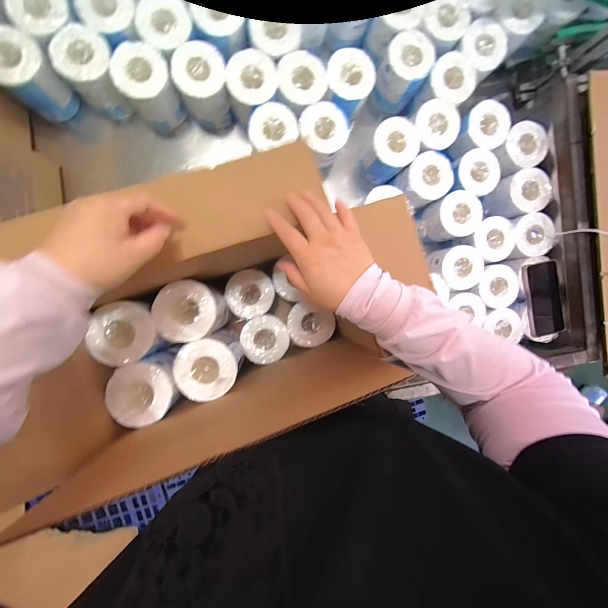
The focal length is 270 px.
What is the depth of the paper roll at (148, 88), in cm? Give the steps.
Endpoints: (118, 46), (181, 126)
Real size: about 20.2 cm
Size in pixels = sqrt((181 - 118)^2 + (126 - 46)^2) = 102 px
Depth = focal length * real size / size in pixels = 270 * 20.2 / 102 = 53.5 cm
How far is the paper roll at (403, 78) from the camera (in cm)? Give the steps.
Endpoints: (425, 35), (377, 109)
Real size: about 19.3 cm
Size in pixels = sqrt((425 - 377)^2 + (109 - 35)^2) = 88 px
Depth = focal length * real size / size in pixels = 270 * 19.3 / 88 = 59.2 cm
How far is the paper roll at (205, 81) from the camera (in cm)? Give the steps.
Endpoints: (197, 40), (211, 133)
Real size: about 19.5 cm
Size in pixels = sqrt((211 - 197)^2 + (133 - 40)^2) = 94 px
Depth = focal length * real size / size in pixels = 270 * 19.5 / 94 = 56.0 cm
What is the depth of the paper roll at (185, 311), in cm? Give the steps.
Endpoints: (150, 311), (229, 311)
Real size: about 13.7 cm
Size in pixels = 229 - 150 = 79 px
Depth = focal length * real size / size in pixels = 270 * 13.7 / 79 = 46.8 cm
